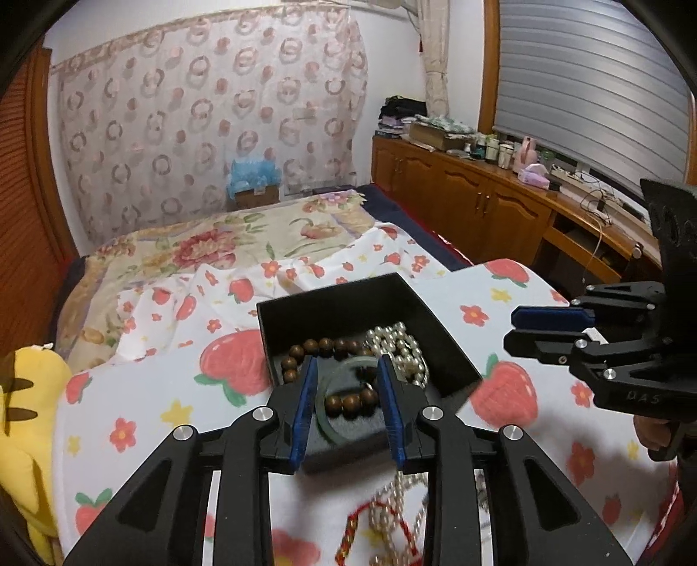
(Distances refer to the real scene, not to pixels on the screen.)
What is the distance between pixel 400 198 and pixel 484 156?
2.392ft

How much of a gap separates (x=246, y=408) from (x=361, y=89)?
2.195m

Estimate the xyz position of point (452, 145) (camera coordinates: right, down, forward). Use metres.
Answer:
(0.645, -0.932, 1.374)

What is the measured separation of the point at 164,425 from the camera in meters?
0.170

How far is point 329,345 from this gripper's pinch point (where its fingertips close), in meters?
0.104

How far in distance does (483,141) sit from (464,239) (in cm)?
71.8

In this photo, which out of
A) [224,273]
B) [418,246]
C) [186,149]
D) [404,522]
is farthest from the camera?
[186,149]

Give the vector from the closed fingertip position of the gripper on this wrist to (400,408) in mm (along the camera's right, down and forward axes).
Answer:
(18, 3, -46)

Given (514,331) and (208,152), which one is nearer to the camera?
(514,331)

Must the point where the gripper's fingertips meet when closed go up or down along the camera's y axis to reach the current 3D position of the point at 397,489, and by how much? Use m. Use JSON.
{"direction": "down", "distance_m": 0.099}

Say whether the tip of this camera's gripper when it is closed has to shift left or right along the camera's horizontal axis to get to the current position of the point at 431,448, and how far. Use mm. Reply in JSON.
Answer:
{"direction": "right", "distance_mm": 25}

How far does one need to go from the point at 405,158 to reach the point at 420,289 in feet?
5.679

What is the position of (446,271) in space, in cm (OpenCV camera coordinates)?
(31.7, -8.1, 82.0)

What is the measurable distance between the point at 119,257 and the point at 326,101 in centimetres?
167.5

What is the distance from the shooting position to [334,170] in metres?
1.925

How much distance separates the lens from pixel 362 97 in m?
1.647

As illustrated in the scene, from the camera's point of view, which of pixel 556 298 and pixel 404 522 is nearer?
pixel 404 522

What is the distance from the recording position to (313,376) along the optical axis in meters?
0.112

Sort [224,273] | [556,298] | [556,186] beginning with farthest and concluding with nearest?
[556,186], [224,273], [556,298]

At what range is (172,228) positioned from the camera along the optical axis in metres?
1.022

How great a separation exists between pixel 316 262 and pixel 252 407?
2.081ft

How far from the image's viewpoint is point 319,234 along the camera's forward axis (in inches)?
40.00

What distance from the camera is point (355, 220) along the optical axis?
1.107 metres

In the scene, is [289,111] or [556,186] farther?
[289,111]

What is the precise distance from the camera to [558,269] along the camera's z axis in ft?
4.011

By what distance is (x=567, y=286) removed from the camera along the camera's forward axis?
1199mm

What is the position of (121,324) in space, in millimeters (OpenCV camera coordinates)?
(-649, 80, 559)
